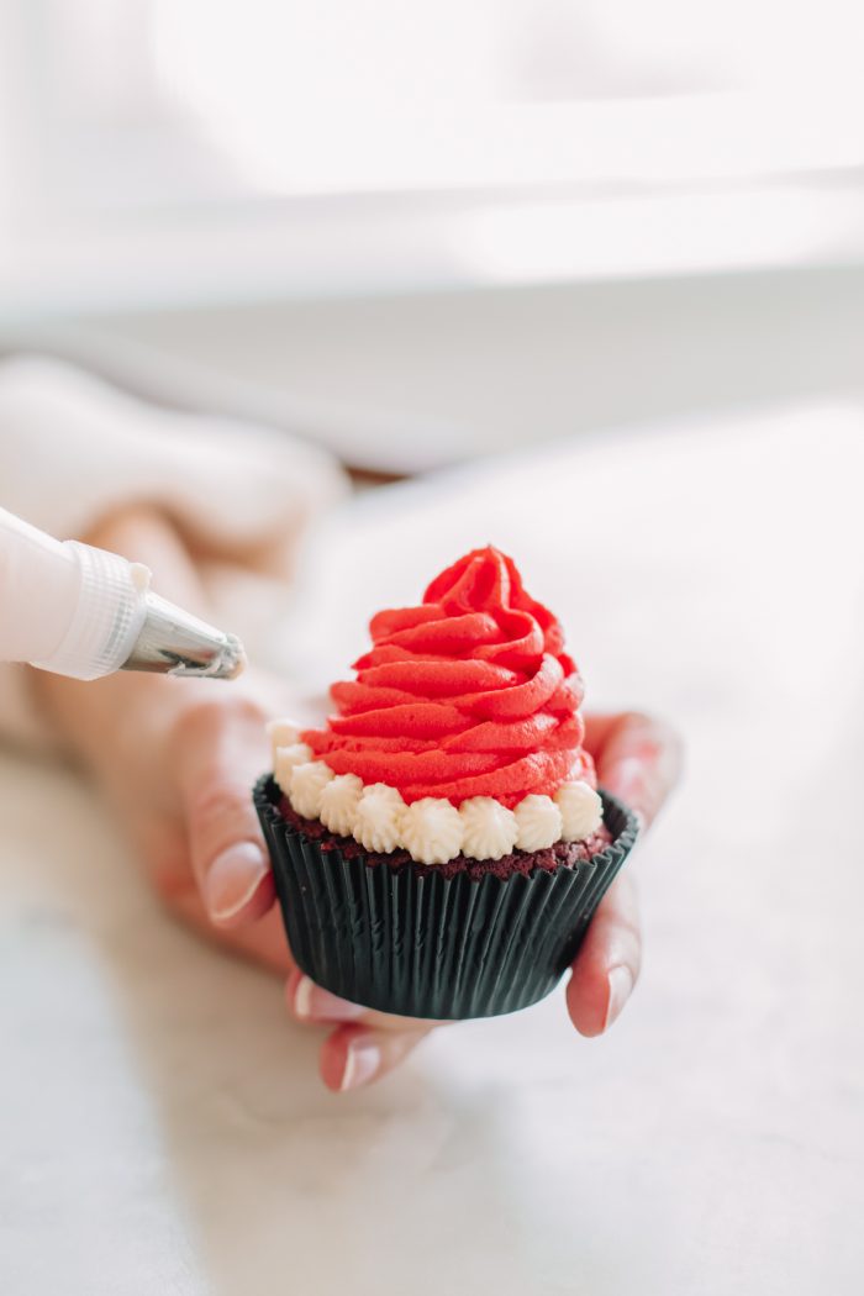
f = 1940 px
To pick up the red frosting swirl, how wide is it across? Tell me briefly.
Best guess: 5.2 centimeters.

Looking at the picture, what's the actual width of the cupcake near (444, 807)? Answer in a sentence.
That'd be about 7.3 centimeters.

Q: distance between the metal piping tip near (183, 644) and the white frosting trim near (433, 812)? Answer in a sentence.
I'd say 5.9 centimeters.

